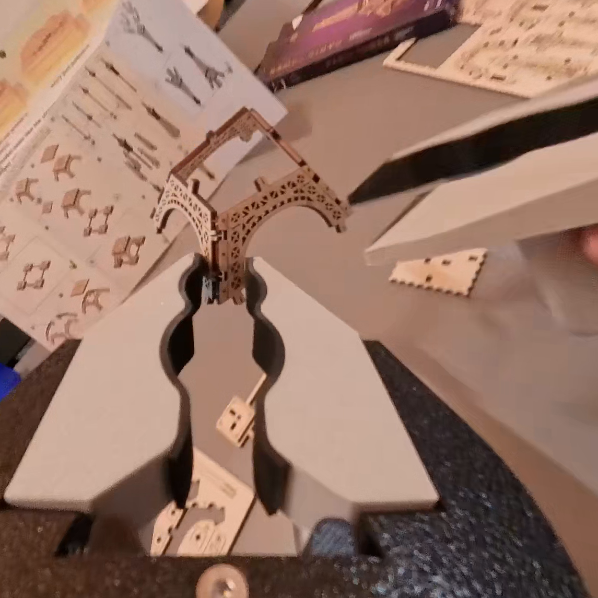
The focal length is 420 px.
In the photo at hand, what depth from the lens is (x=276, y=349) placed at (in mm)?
98

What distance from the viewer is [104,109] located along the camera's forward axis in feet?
1.209

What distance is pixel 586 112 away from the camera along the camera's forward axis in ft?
0.537

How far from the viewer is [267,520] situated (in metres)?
0.241

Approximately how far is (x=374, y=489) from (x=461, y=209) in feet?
0.269

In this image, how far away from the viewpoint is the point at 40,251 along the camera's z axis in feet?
1.231

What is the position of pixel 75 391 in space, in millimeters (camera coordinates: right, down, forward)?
(-44, 18, 76)

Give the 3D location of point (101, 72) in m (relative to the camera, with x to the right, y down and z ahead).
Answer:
(-0.184, -0.209, 0.363)

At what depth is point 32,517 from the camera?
0.055 metres

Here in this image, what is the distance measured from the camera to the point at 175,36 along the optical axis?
0.342 m

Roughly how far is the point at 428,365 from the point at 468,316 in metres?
0.035

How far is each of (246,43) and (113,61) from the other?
0.234m

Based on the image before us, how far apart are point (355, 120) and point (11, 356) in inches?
18.10

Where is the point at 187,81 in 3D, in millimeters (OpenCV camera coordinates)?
(-104, -196, 369)

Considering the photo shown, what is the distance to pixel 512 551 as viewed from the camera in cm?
6.4

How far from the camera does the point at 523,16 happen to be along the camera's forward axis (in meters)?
0.338
